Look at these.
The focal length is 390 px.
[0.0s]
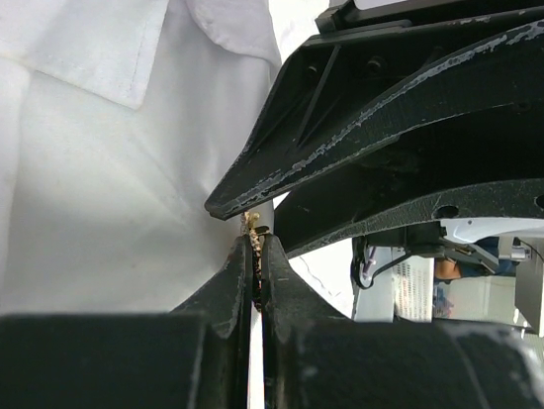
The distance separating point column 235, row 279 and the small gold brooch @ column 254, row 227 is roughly 6.0 cm.
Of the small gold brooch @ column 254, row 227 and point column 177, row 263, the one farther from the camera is point column 177, row 263.
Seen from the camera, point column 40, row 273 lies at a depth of 11.9 cm.
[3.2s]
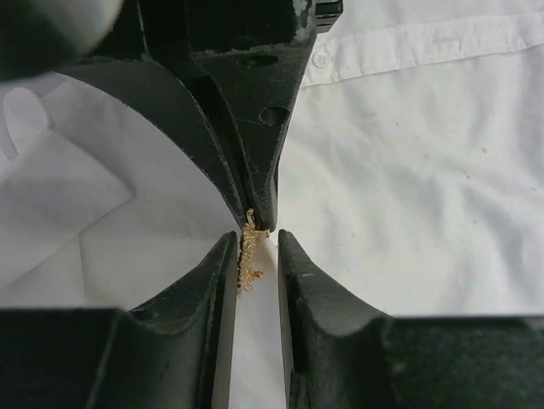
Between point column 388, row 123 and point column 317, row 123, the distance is 4.7 cm.
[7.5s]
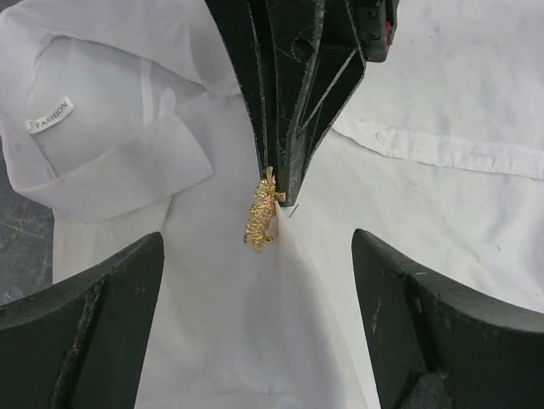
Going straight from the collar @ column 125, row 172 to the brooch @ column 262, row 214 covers 13.0 cm.
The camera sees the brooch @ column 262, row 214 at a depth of 17.8 cm.
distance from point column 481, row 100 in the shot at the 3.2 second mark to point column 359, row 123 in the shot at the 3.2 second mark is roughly 8.9 cm
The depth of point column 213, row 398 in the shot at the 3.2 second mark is 8.5 cm.
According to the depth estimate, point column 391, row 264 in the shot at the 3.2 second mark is 23.2 cm from the camera.
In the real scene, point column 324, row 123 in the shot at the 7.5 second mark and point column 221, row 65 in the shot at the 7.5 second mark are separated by 16.6 cm, point to point.
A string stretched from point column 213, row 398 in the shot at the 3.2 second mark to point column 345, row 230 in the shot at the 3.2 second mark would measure 15.7 cm.
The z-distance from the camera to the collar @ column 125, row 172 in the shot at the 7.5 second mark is 26.2 cm.
